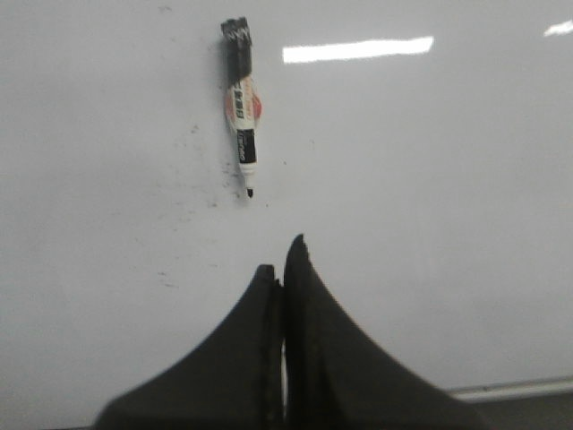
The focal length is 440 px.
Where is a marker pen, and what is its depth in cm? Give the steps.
Position in the image: (242, 100)
Opposite edges: (238, 19), (247, 192)
Size in pixels = sqrt((247 - 238)^2 + (192 - 19)^2) = 173 px
Physical size: about 13.5 cm
Depth = focal length * physical size / size in pixels = 440 * 13.5 / 173 = 34.3 cm
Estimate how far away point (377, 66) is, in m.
0.367
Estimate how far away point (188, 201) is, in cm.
38.9
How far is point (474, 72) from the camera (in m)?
0.373
